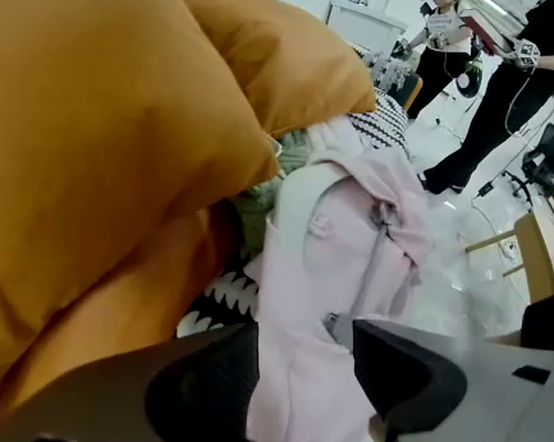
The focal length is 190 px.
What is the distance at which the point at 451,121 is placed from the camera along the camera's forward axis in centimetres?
207.0

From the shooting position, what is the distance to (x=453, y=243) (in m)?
0.78

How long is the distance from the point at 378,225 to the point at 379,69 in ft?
2.95

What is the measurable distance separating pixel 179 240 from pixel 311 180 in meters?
0.14

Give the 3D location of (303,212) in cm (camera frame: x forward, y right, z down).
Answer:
(16.8, 2.3, -0.7)

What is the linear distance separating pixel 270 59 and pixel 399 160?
0.22 meters

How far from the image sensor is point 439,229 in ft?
2.69

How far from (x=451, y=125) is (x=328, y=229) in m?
3.34

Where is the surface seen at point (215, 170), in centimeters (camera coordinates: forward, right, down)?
(11.6, -3.8, -3.1)

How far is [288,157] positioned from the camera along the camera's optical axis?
0.972 ft

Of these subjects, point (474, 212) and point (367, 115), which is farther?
point (474, 212)

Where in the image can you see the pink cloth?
[340,238]

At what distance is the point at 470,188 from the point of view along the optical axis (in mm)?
1131

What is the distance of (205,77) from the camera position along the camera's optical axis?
0.306 ft

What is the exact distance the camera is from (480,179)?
128.1 cm

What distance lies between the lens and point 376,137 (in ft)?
1.65

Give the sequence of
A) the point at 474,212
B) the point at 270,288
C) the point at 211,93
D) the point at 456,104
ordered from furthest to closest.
the point at 456,104 > the point at 474,212 > the point at 270,288 > the point at 211,93

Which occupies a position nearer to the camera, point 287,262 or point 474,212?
point 287,262
